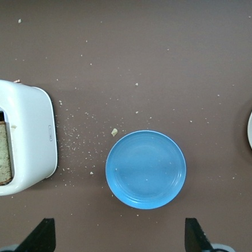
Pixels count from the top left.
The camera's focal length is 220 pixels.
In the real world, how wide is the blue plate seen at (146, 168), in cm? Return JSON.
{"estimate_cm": 19.9}
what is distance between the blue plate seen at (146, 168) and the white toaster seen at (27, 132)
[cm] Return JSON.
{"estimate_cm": 28.7}
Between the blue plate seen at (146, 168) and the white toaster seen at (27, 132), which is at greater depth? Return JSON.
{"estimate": "blue plate"}
